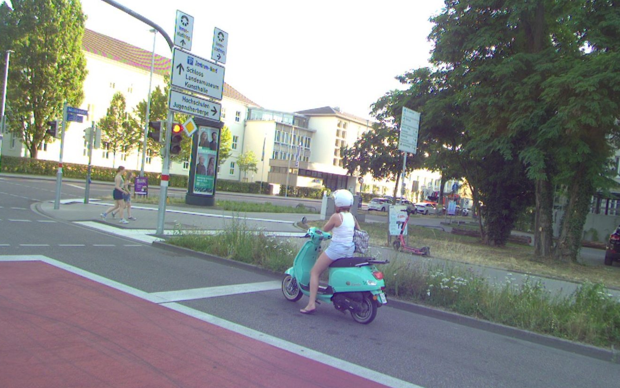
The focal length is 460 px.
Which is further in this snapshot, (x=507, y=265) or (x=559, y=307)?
(x=507, y=265)

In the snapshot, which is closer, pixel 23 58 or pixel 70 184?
pixel 70 184

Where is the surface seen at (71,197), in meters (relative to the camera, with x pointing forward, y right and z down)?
(23.95, -12.04, 0.15)

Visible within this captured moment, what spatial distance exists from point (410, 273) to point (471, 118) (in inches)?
414

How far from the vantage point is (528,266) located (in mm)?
12133

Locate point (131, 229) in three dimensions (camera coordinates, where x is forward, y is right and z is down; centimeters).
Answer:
(1349, -509, 98)

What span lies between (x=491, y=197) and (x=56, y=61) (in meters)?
35.3

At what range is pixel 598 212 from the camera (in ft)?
103

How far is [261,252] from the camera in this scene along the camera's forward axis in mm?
9804

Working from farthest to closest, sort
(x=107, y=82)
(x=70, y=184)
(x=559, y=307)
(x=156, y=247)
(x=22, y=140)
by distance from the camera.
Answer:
(x=107, y=82)
(x=22, y=140)
(x=70, y=184)
(x=156, y=247)
(x=559, y=307)

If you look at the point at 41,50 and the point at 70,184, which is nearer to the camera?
the point at 70,184

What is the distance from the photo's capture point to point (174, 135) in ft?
160

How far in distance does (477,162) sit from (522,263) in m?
8.56

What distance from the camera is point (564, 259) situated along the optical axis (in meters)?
15.0

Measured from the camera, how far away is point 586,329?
20.5 ft

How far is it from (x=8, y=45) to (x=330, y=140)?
4895 centimetres

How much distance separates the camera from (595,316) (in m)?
6.46

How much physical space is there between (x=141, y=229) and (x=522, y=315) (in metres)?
10.4

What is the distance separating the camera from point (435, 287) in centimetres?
767

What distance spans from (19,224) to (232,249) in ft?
19.8

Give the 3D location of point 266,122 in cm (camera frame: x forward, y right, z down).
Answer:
(7481, -699, -1104)

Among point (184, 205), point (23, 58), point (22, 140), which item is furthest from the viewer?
point (22, 140)

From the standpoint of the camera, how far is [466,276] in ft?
26.2
